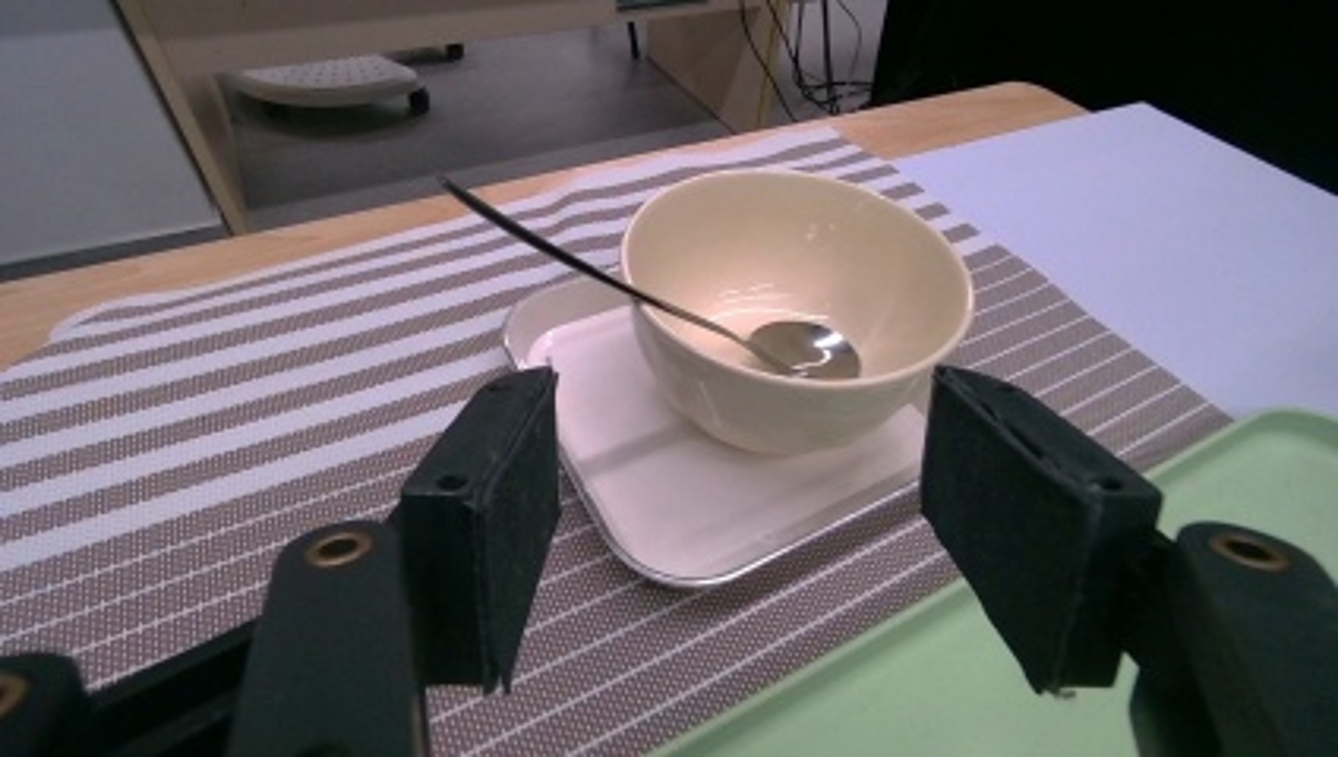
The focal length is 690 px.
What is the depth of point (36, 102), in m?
0.999
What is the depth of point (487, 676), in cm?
7.3
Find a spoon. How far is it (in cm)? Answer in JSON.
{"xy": [799, 348], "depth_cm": 28.6}
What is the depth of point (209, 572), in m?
0.216
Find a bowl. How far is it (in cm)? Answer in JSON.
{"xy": [755, 244], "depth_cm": 28.3}
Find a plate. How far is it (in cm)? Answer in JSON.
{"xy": [705, 509], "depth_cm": 24.1}
